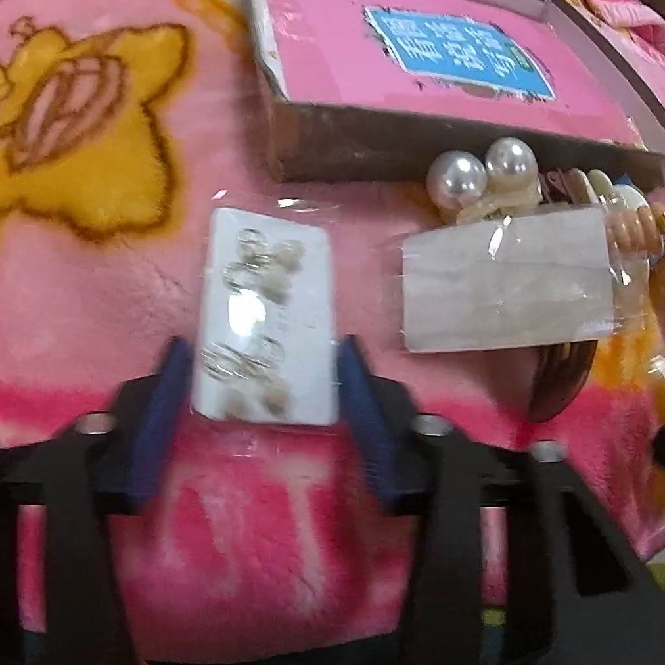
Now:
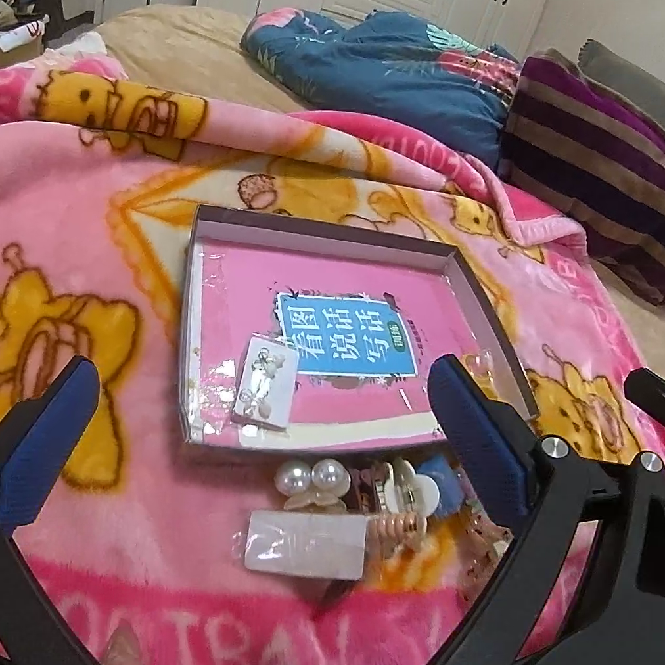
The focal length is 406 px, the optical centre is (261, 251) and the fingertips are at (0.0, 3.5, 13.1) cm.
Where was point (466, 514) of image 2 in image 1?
[664, 268]
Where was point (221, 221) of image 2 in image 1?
out of view
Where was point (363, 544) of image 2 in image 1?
[605, 260]
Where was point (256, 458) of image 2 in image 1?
[395, 151]
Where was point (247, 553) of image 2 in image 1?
[408, 313]
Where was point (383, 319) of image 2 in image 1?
[498, 40]
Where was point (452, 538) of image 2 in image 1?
[653, 309]
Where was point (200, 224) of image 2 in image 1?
out of view
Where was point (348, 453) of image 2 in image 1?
[530, 137]
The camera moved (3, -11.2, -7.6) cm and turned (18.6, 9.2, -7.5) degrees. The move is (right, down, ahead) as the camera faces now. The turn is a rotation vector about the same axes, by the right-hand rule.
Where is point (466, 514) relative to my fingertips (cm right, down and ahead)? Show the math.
Same point in image 1: (664, 268)
Lens distortion: too large to triangulate
Estimated depth ~ 21.9 cm
Right of the camera ~ 14.8 cm
Down from the camera ~ 19.0 cm
From the fingertips = (right, down, depth) - fingertips = (14.8, 19.0, 21.9) - (0.0, 3.5, 13.1) = (14.8, 15.5, 8.8) cm
Between the fingers? no
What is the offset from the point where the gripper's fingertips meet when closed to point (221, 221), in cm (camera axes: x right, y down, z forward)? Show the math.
Same point in image 1: out of view, so can't triangulate
Estimated depth ~ 38.3 cm
Right of the camera = (x - centre x) * depth / focal length = (221 - 261) * 38.3 / 406 = -3.8 cm
Down from the camera = (y - centre y) * depth / focal length = (221 - 251) * 38.3 / 406 = -2.8 cm
From the fingertips = (right, down, depth) - fingertips = (-3.8, -2.8, 38.3) - (0.0, 3.5, 13.1) = (-3.8, -6.3, 25.2) cm
Between the fingers? no
